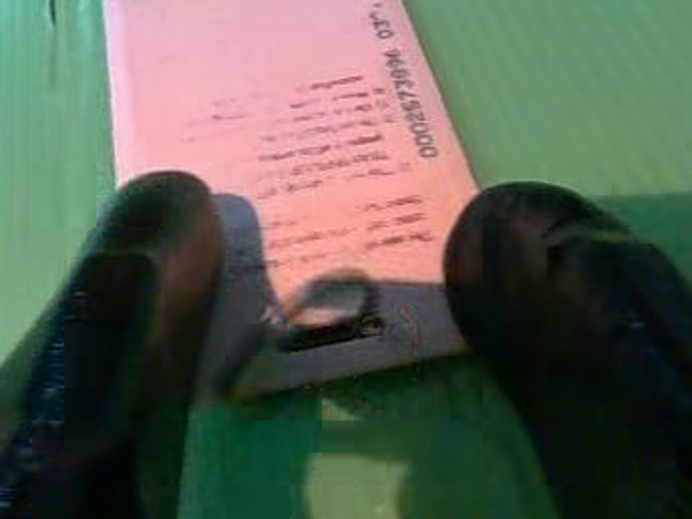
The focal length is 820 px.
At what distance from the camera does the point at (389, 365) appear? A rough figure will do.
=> 0.10 meters.
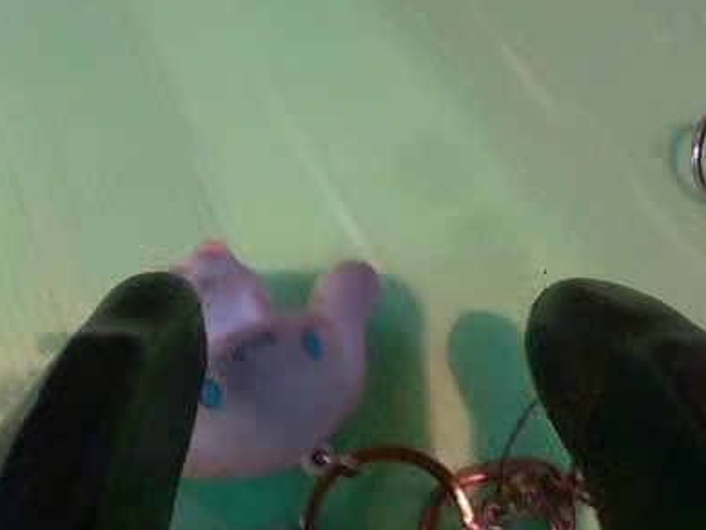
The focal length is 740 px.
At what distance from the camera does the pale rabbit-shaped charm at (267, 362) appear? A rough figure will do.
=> 0.11 meters.
